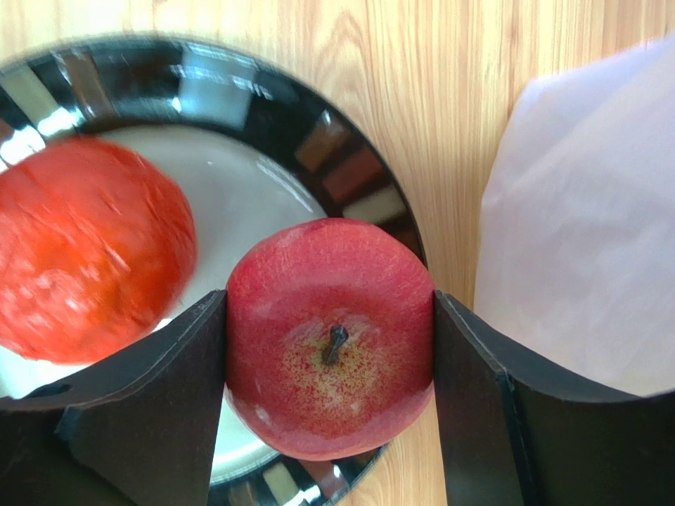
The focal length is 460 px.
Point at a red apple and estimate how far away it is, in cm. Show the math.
Location: (330, 287)
Edge pixels: (330, 218), (330, 459)
Span in the image = 459 − 218 = 241 px
Actual span ≈ 6.9 cm
Distance = focal length × actual span / span in the image = 460 × 6.9 / 241 = 13.2 cm
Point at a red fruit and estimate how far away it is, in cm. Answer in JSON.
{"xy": [77, 237], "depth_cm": 13.8}
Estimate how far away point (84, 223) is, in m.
0.138
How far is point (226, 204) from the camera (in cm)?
19.7
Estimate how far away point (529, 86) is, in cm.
22.2
